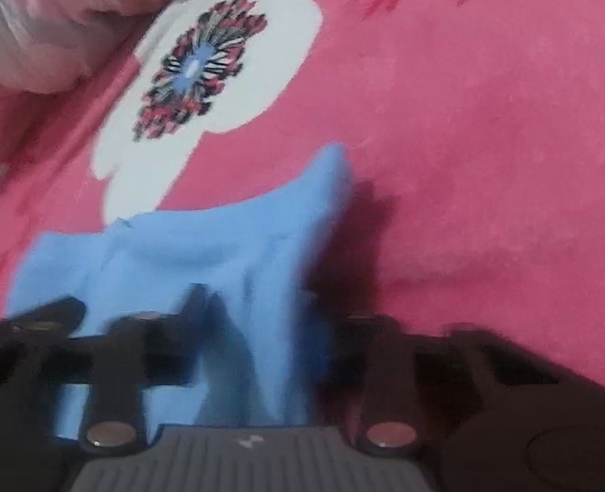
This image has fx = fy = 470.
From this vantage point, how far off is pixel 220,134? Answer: About 246 millimeters from the camera.
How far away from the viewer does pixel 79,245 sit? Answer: Maybe 226 millimeters.
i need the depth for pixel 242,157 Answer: I'd say 223 millimeters.
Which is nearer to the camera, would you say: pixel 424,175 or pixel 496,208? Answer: It looks like pixel 496,208 is nearer.
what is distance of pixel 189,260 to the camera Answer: Roughly 164 millimeters.
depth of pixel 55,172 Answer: The depth is 418 millimeters.
